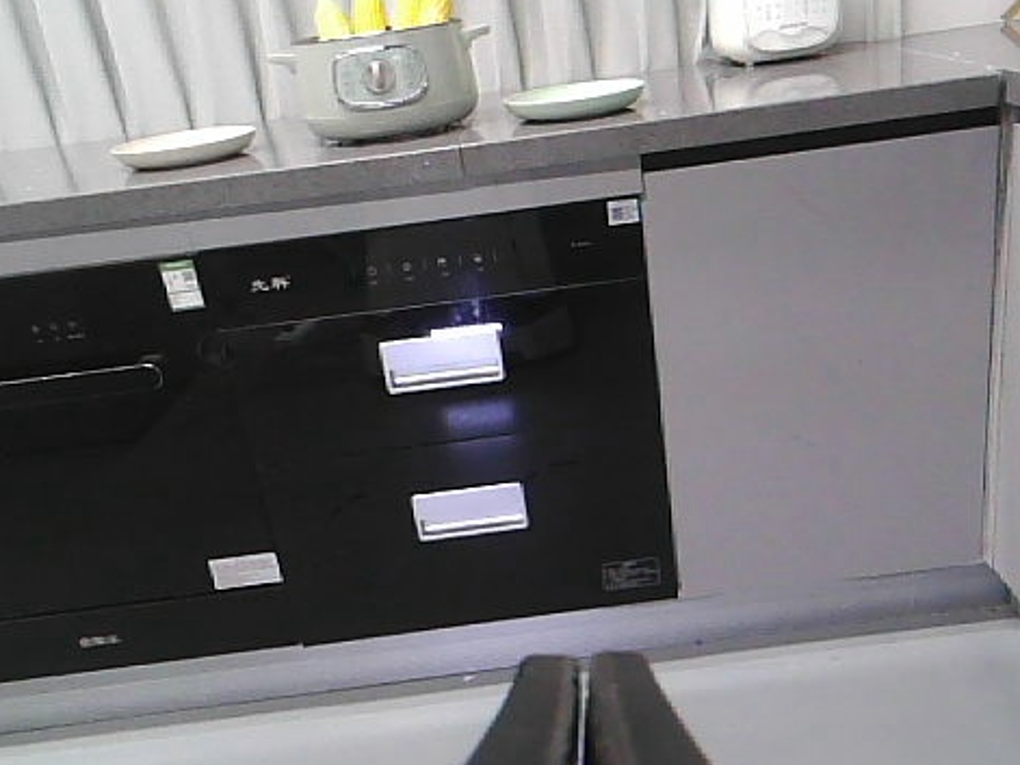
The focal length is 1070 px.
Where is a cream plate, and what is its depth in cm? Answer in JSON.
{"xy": [211, 141], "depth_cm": 146.0}
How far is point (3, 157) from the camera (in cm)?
188.6
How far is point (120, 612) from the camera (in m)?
1.628
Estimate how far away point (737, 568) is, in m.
1.646
